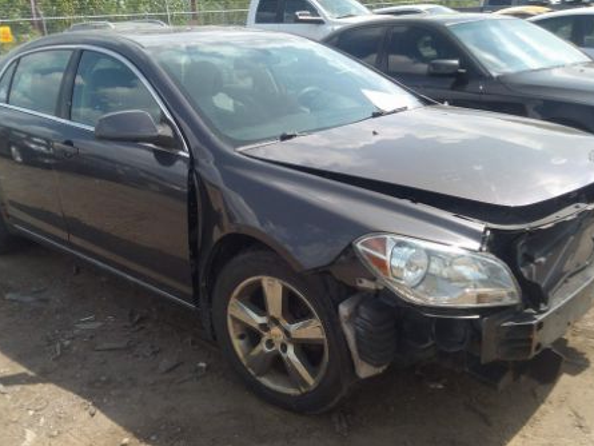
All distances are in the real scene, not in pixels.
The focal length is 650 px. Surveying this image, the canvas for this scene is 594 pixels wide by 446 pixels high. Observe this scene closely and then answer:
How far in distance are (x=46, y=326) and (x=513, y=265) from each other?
283 centimetres

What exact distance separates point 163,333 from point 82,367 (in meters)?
0.52

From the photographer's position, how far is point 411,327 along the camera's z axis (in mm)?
2510

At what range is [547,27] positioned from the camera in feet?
28.4

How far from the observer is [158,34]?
3920 mm

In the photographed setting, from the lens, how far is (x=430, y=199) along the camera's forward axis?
264 cm

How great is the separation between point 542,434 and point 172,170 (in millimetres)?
2053

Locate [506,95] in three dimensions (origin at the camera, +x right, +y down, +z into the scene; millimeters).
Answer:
(1758, -1071, 5468)

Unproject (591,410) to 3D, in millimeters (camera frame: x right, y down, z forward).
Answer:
(1324, 841, 2955)

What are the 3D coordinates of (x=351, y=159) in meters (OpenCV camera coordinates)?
(0.25, -0.28, 2.92)

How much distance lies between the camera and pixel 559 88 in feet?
17.4

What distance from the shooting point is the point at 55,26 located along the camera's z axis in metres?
16.5

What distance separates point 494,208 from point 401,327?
597 mm

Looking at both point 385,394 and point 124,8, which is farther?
point 124,8

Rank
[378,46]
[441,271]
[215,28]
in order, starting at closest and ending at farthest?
[441,271], [215,28], [378,46]

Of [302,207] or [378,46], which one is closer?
[302,207]

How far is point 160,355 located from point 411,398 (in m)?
1.39

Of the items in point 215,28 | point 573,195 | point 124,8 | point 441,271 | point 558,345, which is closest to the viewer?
point 441,271

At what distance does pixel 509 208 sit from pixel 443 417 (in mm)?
1022

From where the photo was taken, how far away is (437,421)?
292 centimetres

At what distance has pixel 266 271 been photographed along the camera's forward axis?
2795 mm

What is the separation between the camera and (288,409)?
295 cm

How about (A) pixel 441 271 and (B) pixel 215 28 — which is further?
(B) pixel 215 28
